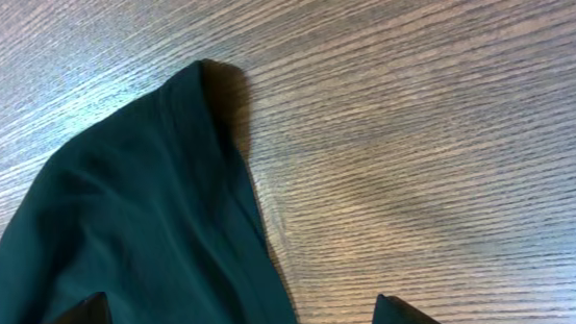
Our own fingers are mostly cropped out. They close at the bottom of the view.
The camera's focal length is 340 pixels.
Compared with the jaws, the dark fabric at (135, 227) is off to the left.
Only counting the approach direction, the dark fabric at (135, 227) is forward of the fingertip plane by 9 centimeters.
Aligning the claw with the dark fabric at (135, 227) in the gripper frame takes 7 centimeters to the left and 3 centimeters down.
